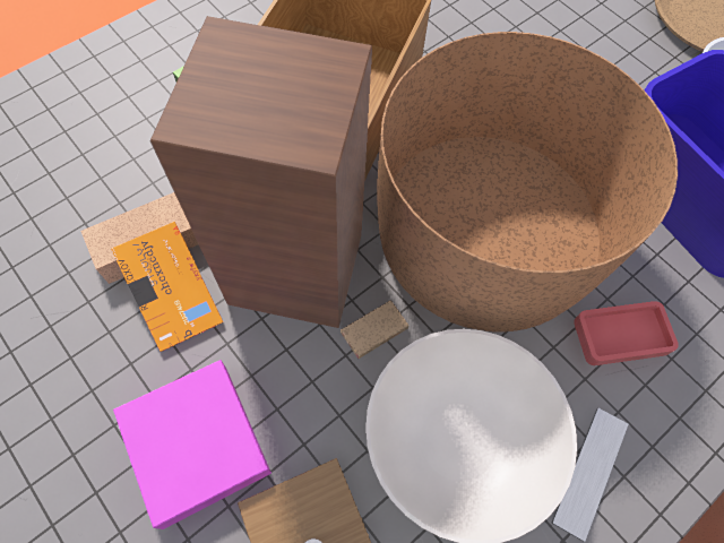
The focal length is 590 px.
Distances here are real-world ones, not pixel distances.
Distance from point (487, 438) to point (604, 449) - 10 centimetres
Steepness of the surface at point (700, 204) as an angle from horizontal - 90 deg
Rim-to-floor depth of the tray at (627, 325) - 1 centimetre
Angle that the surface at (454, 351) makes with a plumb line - 28 deg
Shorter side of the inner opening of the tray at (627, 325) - 4 centimetres
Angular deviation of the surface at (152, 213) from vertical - 90 deg
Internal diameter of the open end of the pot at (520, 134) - 23 centimetres
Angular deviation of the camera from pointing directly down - 25 deg
